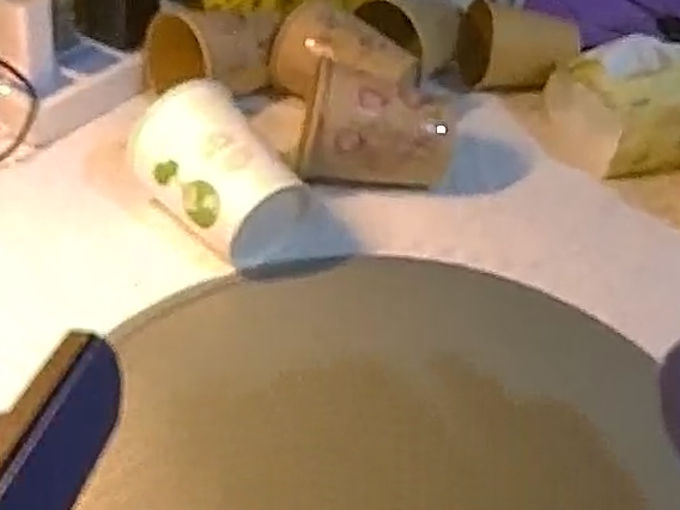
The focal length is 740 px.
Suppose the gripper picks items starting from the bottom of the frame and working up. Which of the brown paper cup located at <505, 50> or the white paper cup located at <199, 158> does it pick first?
the white paper cup
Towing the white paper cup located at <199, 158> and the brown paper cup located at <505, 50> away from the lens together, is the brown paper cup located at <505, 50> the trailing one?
no
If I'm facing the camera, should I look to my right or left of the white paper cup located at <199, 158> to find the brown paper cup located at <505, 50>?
left
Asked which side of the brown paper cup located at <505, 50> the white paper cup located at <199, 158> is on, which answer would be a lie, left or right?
right
